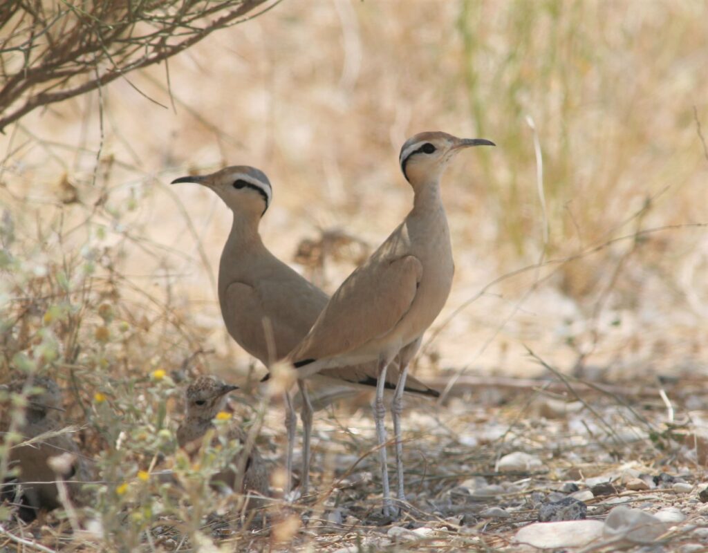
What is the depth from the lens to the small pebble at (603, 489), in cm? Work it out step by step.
Edge pixels: (590, 491), (615, 487)
Real size parallel to the image plane ≈ 9.4 cm
Apparent size = √((615 - 590)² + (491 - 487)²) = 25 px
Focal length ≈ 1970 px
Distance from the camera = focal length × real size / apparent size = 1970 × 9.4 / 25 = 740.7 cm
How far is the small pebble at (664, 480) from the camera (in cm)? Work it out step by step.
Edge pixels: (652, 478), (675, 481)
Real size parallel to the image plane ≈ 8.9 cm
Apparent size = √((675 - 652)² + (481 - 478)²) = 23 px
Distance from the camera = focal length × real size / apparent size = 1970 × 8.9 / 23 = 762.3 cm
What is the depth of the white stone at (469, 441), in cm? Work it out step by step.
Edge pixels: (458, 438), (478, 443)
Real size parallel to the image plane ≈ 10.3 cm
Apparent size = √((478 - 458)² + (443 - 438)²) = 21 px
Distance from the camera = focal length × real size / apparent size = 1970 × 10.3 / 21 = 966.2 cm
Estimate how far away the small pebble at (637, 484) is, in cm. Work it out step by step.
Edge pixels: (625, 486), (649, 486)
Real size parallel to the image plane ≈ 9.5 cm
Apparent size = 649 - 625 = 24 px
Distance from the camera = focal length × real size / apparent size = 1970 × 9.5 / 24 = 779.8 cm
